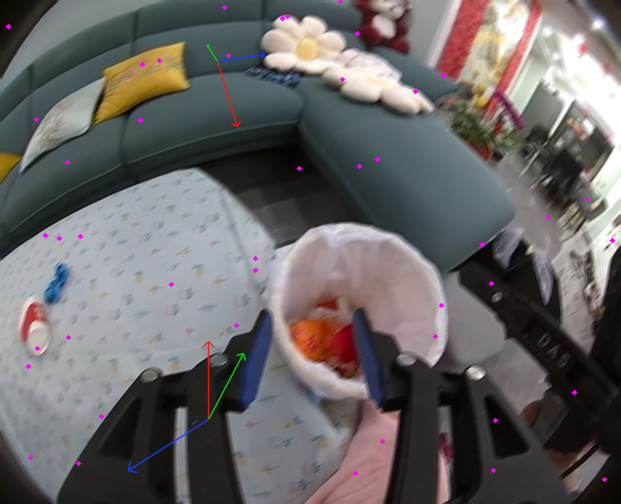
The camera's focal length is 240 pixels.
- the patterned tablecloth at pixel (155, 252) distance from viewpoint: 12 in
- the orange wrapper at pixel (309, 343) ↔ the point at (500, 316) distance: 13 in
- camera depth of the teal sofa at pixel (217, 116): 27 in
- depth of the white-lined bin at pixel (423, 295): 14 in
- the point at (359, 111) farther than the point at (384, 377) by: 26 in
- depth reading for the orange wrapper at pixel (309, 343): 16 in
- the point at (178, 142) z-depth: 26 in
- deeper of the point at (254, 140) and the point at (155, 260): the point at (254, 140)
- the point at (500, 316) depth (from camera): 4 in
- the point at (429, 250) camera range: 21 in
